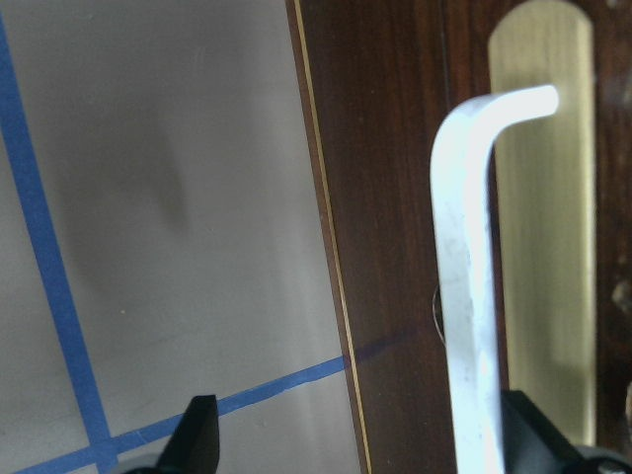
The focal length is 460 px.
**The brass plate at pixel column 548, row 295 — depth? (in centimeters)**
13.4 centimeters

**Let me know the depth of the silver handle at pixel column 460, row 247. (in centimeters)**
11.8 centimeters

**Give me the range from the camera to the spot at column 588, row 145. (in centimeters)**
11.4 centimeters

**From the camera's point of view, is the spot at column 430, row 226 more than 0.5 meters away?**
No

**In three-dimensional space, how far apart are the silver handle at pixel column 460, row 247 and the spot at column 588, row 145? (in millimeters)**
40 millimeters

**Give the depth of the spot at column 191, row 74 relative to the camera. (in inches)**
9.3 inches

